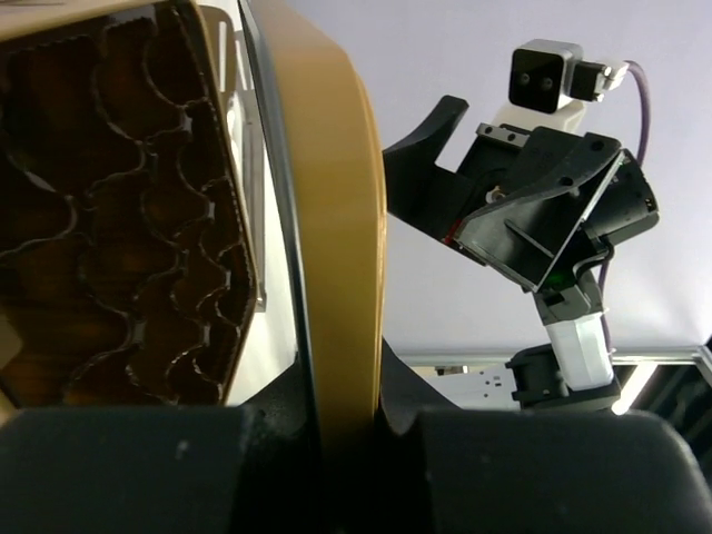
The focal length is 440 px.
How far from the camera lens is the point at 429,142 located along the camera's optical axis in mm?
320

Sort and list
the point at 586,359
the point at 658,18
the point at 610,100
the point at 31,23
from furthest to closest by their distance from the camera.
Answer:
the point at 610,100 → the point at 658,18 → the point at 586,359 → the point at 31,23

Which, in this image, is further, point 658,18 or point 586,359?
point 658,18

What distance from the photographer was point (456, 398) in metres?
0.610

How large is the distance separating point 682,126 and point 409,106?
421mm

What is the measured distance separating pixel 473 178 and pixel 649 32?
1.593 ft

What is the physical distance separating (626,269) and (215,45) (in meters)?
0.838

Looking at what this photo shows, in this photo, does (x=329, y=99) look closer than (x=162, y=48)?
Yes

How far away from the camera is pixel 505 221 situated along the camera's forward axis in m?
0.235

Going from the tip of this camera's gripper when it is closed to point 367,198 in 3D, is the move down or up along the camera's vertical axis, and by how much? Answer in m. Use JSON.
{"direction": "up", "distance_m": 0.028}

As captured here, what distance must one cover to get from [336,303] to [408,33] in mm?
651

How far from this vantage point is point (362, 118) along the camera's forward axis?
0.061 metres

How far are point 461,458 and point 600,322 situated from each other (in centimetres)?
50.6

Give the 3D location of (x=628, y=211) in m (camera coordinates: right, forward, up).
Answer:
(0.211, 0.337, 0.045)

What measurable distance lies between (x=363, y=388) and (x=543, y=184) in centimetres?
21.6

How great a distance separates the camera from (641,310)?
0.896 m

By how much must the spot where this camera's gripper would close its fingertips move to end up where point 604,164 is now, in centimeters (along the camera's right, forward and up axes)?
(14.6, 10.0, 7.9)

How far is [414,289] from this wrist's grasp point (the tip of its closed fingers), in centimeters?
76.0

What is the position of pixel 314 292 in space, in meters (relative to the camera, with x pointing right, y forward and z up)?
(-0.006, 0.063, -0.003)

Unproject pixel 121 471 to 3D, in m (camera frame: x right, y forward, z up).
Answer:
(-0.017, 0.031, -0.014)

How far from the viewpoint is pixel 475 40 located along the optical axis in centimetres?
61.8

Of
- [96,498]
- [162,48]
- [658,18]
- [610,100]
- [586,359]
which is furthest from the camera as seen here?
[610,100]

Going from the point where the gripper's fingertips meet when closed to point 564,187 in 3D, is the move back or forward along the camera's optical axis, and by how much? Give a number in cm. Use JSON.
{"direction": "forward", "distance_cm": 9.4}

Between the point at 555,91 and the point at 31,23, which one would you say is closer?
the point at 31,23

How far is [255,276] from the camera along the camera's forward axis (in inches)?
11.69

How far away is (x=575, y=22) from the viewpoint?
59.6cm

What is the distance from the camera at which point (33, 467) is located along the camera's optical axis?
0.101 feet
